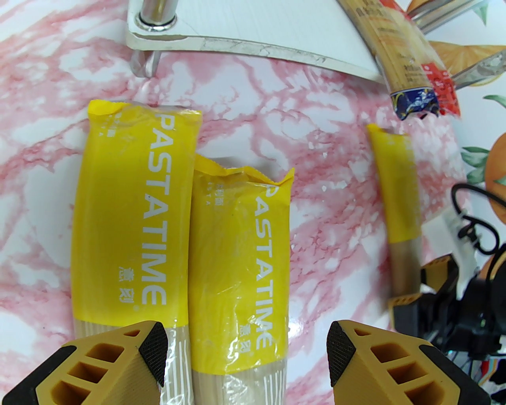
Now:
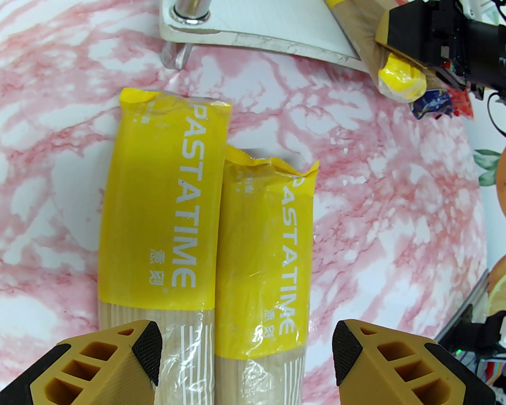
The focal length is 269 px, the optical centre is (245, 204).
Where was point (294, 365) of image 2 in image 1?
[274, 378]
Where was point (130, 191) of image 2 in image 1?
[97, 208]
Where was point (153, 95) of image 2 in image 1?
[120, 106]
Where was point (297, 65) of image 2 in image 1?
[273, 67]
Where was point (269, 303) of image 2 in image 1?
[244, 318]
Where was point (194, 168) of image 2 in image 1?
[161, 182]
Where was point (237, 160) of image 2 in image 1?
[208, 171]
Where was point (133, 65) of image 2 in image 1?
[103, 75]
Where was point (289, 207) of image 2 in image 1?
[263, 218]
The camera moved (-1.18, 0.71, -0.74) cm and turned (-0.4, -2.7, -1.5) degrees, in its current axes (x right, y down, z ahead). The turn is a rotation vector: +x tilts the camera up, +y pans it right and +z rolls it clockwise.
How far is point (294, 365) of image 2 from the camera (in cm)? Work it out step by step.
Match in image 1: (274, 378)
Lens distortion: too large to triangulate
Estimated depth ≈ 18.4 cm
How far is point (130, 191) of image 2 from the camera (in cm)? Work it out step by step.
Match in image 1: (97, 208)
Lens distortion: too large to triangulate
Estimated depth ≈ 15.7 cm
